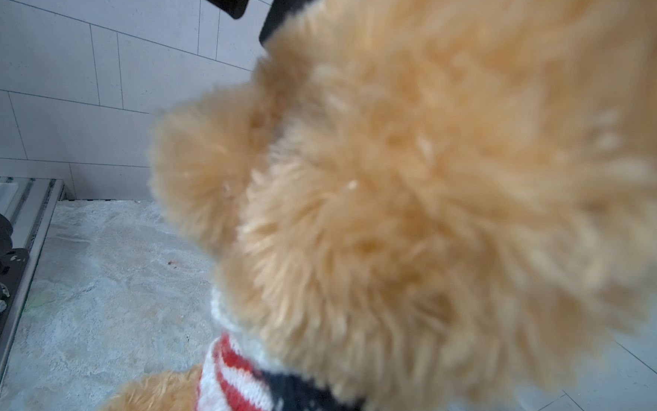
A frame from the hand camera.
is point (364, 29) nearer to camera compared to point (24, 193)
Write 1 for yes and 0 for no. 1
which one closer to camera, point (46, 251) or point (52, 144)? point (46, 251)
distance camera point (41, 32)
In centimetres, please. ~41.6 centimetres
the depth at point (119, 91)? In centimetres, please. ~50.6 centimetres
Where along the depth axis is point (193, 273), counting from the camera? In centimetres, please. ~45.9 centimetres
